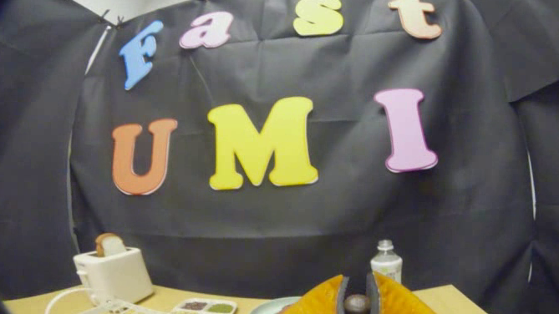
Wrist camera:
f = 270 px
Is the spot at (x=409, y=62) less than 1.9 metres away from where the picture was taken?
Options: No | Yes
Yes
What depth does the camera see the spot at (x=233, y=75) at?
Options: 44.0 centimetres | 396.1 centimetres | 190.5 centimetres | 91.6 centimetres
91.6 centimetres
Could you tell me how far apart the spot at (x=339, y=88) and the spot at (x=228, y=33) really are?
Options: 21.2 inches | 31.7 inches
21.2 inches
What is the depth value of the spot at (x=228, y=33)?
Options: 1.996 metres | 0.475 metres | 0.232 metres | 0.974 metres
0.974 metres
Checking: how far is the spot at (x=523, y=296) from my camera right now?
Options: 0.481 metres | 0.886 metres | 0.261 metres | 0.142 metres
0.481 metres
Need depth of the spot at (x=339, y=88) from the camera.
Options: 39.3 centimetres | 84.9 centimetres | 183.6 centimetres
84.9 centimetres
